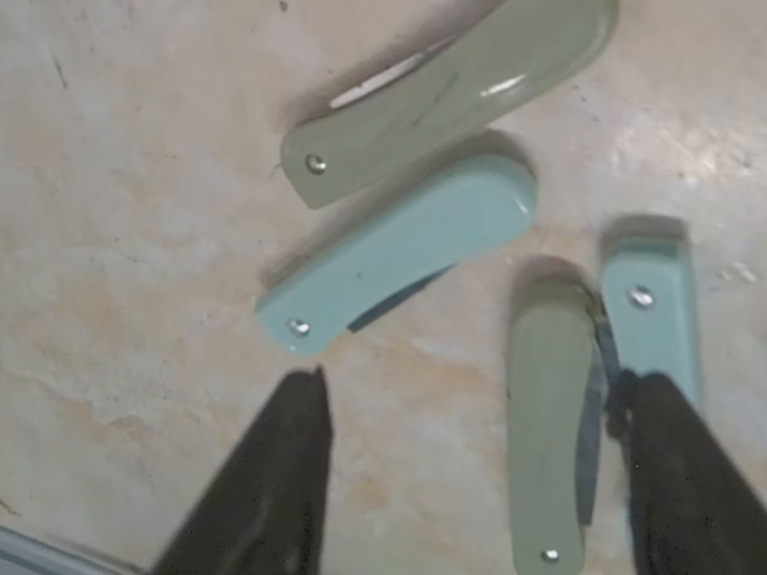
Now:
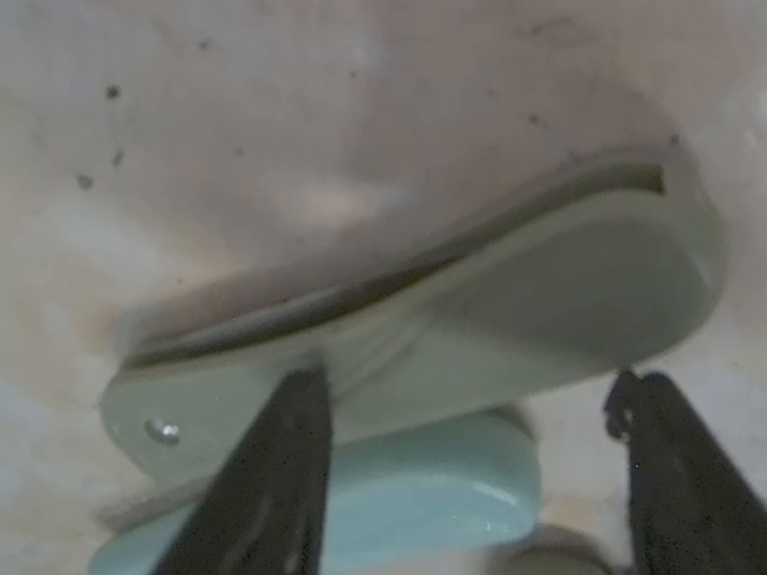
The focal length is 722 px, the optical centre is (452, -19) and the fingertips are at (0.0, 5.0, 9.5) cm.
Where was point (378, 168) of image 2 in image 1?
out of view
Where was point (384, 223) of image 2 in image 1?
[443, 17]
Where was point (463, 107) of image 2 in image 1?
out of view
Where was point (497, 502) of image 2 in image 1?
[510, 201]
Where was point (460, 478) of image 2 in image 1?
[486, 179]
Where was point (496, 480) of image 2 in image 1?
[508, 191]
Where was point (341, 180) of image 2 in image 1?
out of view
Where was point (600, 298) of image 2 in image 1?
[556, 44]
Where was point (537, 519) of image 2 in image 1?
[541, 248]
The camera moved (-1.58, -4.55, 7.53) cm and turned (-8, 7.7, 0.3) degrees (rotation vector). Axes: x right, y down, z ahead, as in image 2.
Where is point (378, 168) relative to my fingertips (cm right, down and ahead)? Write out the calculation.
Same point in image 1: out of view, so can't triangulate
Depth: about 9.2 cm
Right of the camera: about -0.9 cm
Down from the camera: about 2.2 cm
Offset = (right, down, depth) - fingertips = (-0.9, 2.2, 9.2) - (0.0, 5.0, 9.5) = (-0.9, -2.8, -0.3) cm
Between the fingers? no
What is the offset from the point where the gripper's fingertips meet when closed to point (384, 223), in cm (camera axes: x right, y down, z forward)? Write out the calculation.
Same point in image 1: (443, 17)
Lens distortion: small
Corrected for the turn = (443, 17) rotated by (8, -7.7, -0.3) degrees = (345, -84)
Parallax in y = -84 - 223 = -307 px
Pixels from centre = -84 - (-19) = -65 px
Depth = (focal length * move down - pixels from centre * move ahead) / parallax = (722 * (-4.55) - (-65) * 7.53) / (-307) = (-3285.1 - (-489.45)) / (-307) = -2795.65 / (-307) = 9.1 cm
Right of the camera: about -0.9 cm
Down from the camera: about 2.9 cm
Offset = (right, down, depth) - fingertips = (-0.9, 2.9, 9.1) - (0.0, 5.0, 9.5) = (-0.9, -2.1, -0.4) cm
Between the fingers? no
